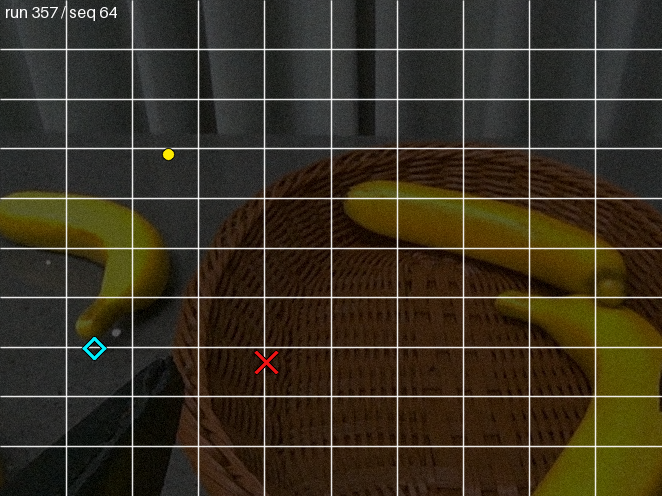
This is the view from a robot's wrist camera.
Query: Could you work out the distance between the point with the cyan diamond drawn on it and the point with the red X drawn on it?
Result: 11.1 centimeters
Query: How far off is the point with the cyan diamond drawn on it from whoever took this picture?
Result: 34.6 centimeters
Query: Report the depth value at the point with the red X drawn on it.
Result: 30.3 centimeters
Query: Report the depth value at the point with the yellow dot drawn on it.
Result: 60.9 centimeters
